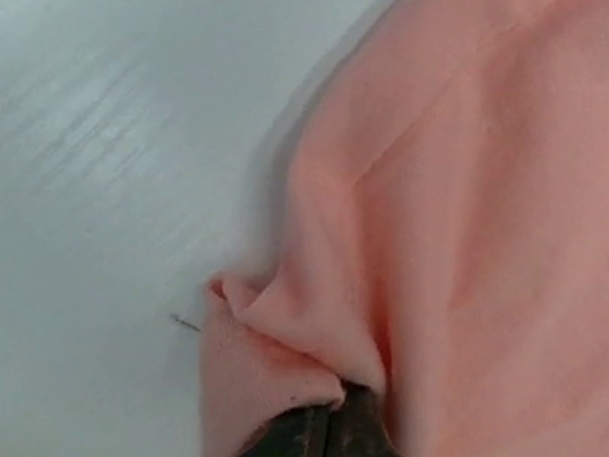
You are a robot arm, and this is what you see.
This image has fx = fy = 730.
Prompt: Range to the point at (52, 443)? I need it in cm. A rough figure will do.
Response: Around 15 centimetres.

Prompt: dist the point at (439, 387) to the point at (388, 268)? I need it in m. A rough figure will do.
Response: Roughly 0.03 metres in a straight line.

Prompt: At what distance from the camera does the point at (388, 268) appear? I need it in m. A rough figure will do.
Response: 0.14 metres from the camera.

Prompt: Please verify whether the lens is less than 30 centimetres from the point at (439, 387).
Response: yes

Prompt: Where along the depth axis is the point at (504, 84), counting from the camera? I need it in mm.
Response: Its depth is about 124 millimetres.

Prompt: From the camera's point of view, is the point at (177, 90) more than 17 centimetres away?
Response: no

